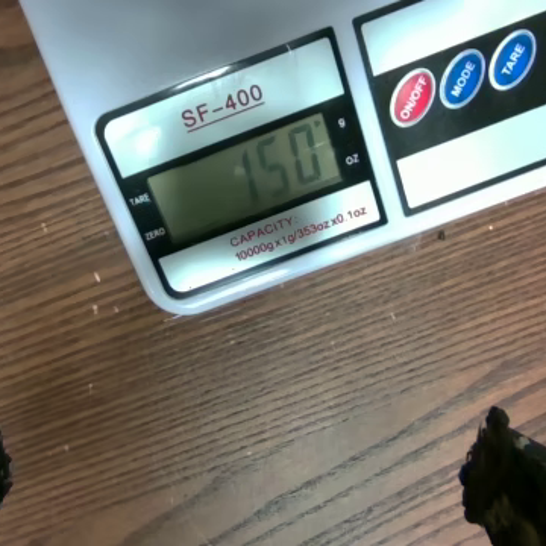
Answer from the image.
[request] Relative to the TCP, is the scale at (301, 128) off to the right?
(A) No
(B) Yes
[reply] B
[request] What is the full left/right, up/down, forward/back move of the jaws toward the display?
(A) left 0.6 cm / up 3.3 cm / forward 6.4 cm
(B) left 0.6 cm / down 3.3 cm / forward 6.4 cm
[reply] A
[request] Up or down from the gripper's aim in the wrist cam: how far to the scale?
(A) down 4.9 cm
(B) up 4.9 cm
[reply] B
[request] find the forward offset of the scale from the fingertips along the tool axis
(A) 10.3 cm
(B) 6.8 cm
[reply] B
